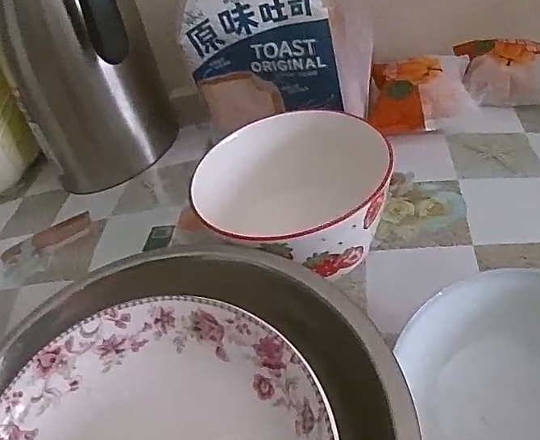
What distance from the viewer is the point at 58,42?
0.353 metres

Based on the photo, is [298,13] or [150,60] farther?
[150,60]

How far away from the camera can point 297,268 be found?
22.4 cm

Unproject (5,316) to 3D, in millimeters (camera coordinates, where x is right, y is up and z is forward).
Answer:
(-209, -63, 342)

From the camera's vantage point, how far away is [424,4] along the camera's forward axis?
1.463ft

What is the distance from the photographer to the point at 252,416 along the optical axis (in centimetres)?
20.1

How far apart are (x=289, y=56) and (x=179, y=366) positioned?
8.83 inches

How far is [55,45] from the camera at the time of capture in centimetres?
35.4

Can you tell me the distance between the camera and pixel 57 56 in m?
0.359

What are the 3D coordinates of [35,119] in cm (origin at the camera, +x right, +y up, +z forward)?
(-20.3, 9.4, 39.0)

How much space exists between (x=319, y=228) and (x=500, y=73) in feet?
0.835

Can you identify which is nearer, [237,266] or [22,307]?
[237,266]

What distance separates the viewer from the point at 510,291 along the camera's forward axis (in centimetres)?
20.1

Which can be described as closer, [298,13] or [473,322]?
[473,322]

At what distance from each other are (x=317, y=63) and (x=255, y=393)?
0.767 ft

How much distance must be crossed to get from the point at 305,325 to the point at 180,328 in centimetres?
6.5

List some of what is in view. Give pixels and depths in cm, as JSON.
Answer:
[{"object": "desk", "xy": [511, 241], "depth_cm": 28.1}]

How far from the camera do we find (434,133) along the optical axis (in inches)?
14.82
